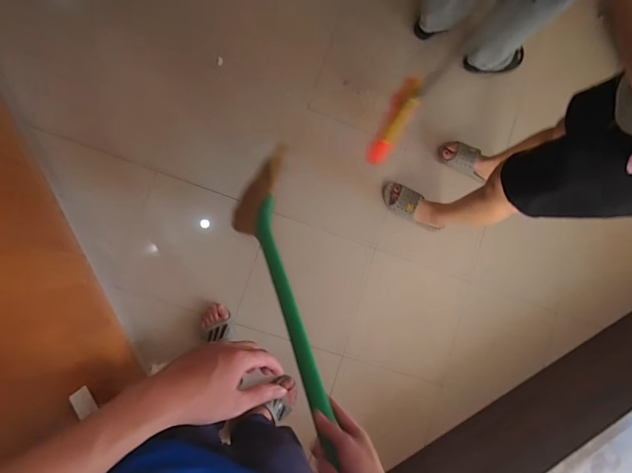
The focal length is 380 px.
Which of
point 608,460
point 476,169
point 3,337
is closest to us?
point 3,337

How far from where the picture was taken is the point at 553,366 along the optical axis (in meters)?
1.406

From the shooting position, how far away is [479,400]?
1391 millimetres

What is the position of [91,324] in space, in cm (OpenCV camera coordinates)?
(-51.6, 20.3, 87.6)

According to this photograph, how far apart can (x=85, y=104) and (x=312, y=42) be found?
0.753 m

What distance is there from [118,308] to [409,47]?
138.0cm

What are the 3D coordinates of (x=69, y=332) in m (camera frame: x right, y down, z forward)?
(-0.507, 0.199, 0.785)

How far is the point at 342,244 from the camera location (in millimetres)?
1348

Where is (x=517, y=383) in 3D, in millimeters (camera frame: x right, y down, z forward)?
(744, 543, 1405)

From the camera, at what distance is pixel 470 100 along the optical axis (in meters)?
1.508

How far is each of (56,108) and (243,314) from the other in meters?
0.874

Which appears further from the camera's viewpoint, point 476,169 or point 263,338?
point 476,169

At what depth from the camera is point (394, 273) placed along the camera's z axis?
136.6cm

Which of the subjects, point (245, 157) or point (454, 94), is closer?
point (245, 157)

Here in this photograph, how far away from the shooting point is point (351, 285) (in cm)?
133.8

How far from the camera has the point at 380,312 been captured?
134.7 cm

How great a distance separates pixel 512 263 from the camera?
144.3cm

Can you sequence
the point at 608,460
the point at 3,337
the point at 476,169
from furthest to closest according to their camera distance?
the point at 476,169, the point at 608,460, the point at 3,337

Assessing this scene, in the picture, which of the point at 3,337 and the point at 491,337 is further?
the point at 491,337

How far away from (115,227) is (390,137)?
36.02 inches

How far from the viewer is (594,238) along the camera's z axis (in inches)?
57.47

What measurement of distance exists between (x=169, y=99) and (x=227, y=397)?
1116 millimetres

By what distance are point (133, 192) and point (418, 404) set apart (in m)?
1.209
